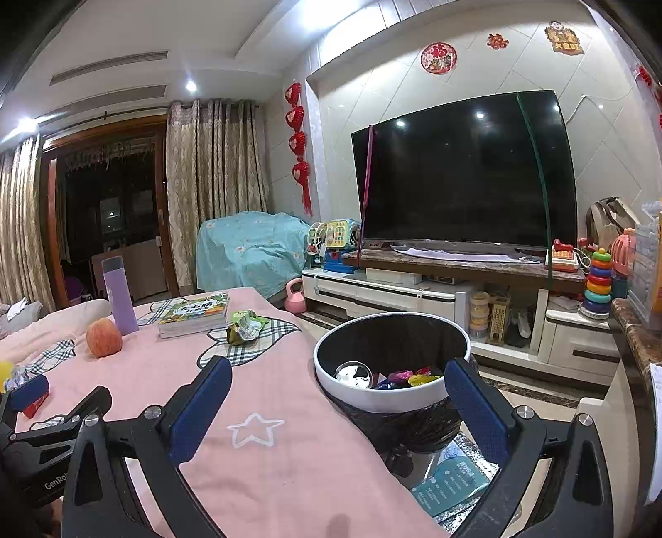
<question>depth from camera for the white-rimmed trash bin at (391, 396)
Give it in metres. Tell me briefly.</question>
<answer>The camera is separated from the white-rimmed trash bin at (391, 396) by 0.213 metres.</answer>
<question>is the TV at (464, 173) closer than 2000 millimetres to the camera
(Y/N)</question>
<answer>Y</answer>
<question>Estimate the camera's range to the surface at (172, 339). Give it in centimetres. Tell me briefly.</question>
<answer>The surface at (172, 339) sits 44.3 centimetres from the camera.</answer>
